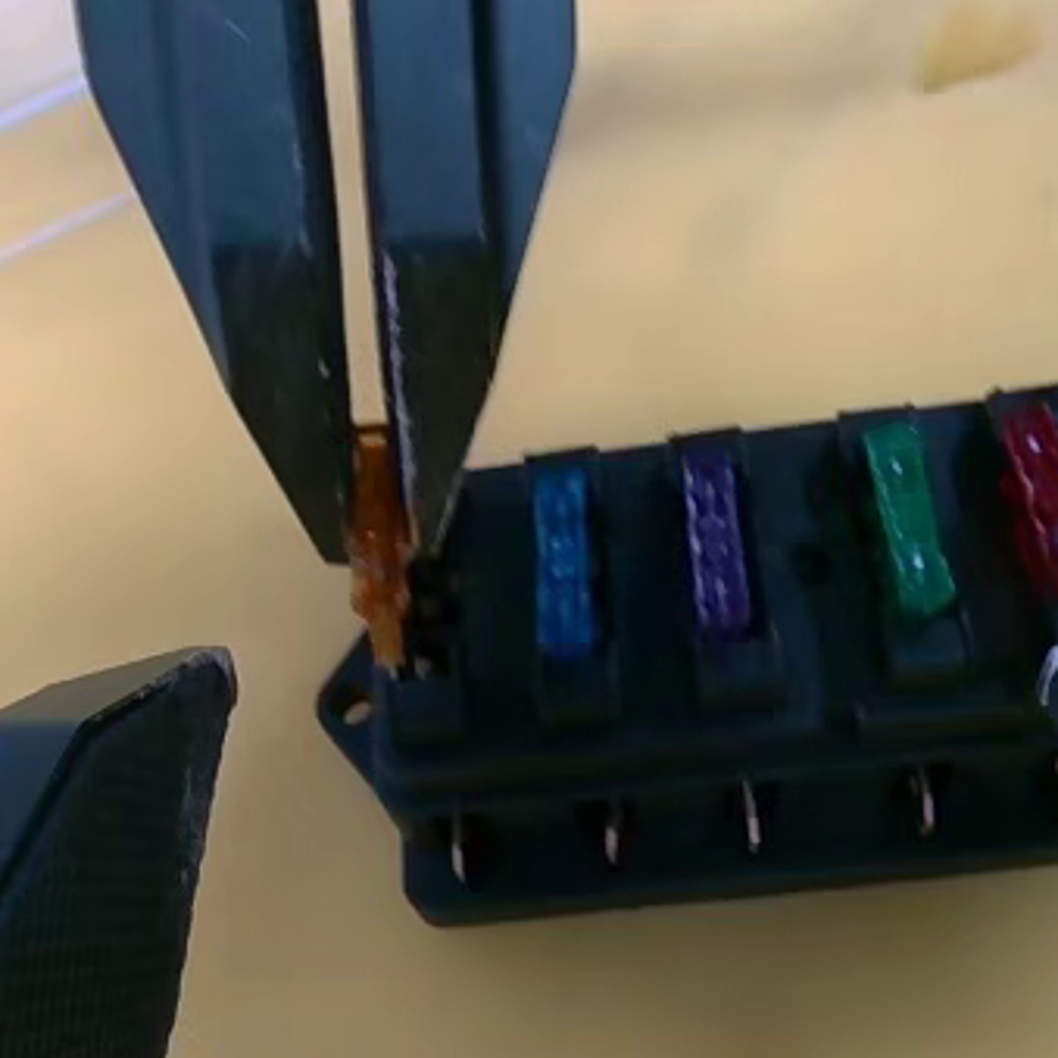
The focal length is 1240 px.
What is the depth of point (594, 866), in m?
0.13
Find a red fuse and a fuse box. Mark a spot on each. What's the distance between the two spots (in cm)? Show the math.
Red fuse: at (1040, 485), depth ~ 11.4 cm
Fuse box: at (716, 663), depth ~ 11.3 cm
Gap in the image plane ~ 3.4 cm
Depth gap = 11.4 - 11.3 = 0.1 cm
Total distance = sqrt(gap in the image plane**2 + depth gap**2) = sqrt(3.4**2 + 0.1**2) = 3.4 cm
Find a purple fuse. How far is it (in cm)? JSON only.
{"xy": [722, 591], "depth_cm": 11.4}
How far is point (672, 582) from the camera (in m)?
0.12
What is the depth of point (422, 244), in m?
0.09
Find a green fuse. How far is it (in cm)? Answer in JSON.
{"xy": [909, 529], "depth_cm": 11.3}
